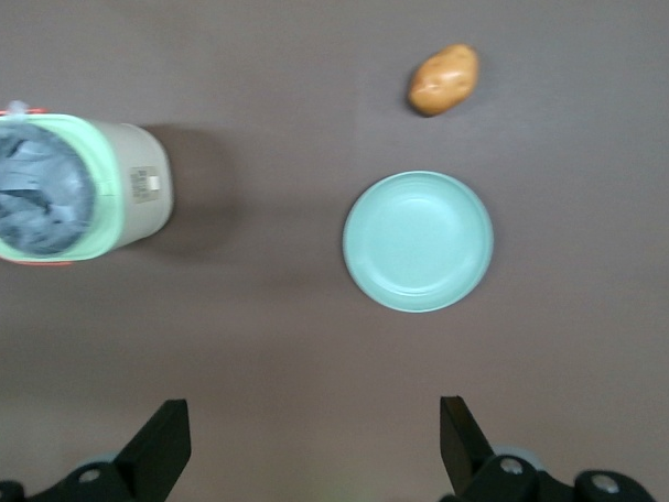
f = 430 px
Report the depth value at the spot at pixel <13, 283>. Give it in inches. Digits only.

27.0

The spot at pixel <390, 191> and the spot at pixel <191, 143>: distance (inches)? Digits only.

11.4

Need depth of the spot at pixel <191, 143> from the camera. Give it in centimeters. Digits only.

60.3

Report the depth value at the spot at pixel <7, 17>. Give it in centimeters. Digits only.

59.2

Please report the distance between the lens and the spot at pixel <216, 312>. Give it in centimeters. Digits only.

65.7

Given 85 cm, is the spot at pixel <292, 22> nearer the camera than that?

yes

